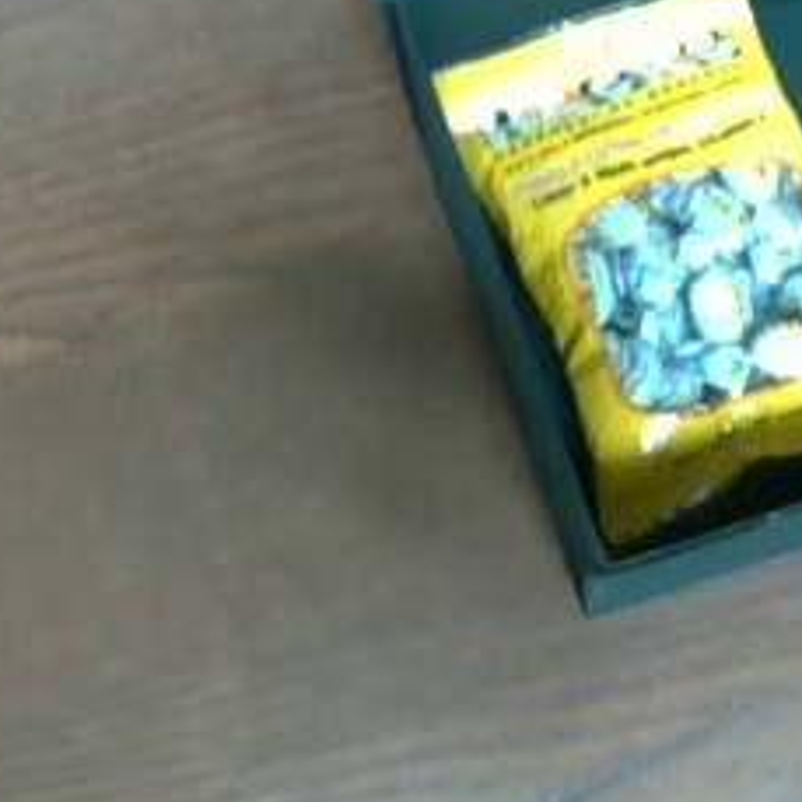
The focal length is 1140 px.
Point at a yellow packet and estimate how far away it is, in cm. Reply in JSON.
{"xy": [740, 355], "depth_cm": 33.6}
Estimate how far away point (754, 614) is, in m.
0.34
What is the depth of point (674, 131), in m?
0.36
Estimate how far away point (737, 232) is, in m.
0.35
